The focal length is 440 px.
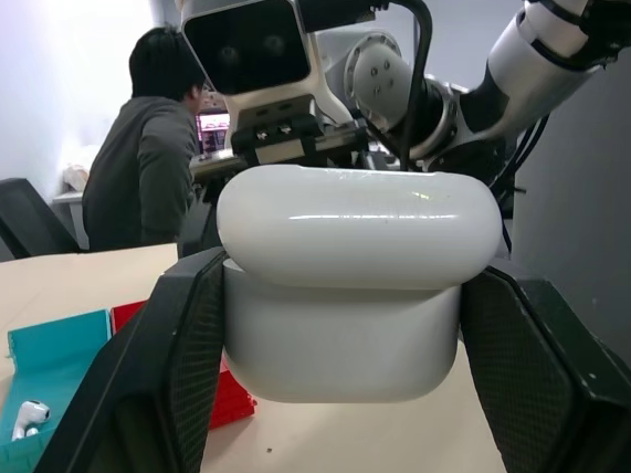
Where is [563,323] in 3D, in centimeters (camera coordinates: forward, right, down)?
(6.6, 3.8, 1.3)

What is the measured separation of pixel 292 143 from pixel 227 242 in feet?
0.334

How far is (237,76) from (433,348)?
12.2cm

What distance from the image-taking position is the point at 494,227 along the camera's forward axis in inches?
3.18

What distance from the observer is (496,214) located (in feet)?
0.272

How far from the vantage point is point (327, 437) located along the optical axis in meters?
0.275

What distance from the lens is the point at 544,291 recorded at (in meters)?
0.074

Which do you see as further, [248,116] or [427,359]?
[248,116]

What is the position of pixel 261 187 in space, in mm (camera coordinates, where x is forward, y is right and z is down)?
(81, -10, -9)

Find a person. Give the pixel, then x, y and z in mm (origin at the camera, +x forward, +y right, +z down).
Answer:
[144,167], at (880, -353, -142)

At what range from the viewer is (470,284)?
3.60 inches

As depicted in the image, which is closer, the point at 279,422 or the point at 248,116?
the point at 248,116

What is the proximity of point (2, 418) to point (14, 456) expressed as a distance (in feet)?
0.351

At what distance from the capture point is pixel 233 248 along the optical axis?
0.259ft

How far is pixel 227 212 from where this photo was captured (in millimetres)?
80

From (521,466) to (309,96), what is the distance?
15.0 centimetres

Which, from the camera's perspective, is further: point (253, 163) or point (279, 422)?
point (279, 422)

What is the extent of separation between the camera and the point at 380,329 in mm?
87
